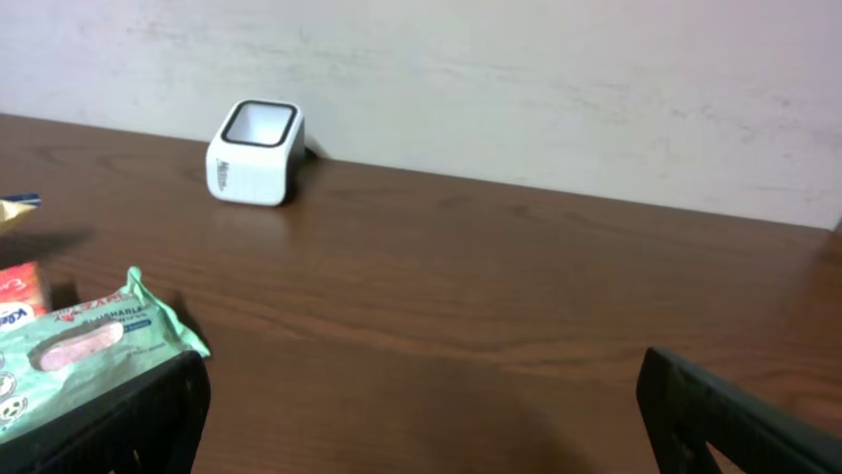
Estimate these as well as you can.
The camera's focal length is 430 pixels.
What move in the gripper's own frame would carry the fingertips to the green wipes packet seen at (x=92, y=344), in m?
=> 0.193 to the left; 0.092 down; 0.128 forward
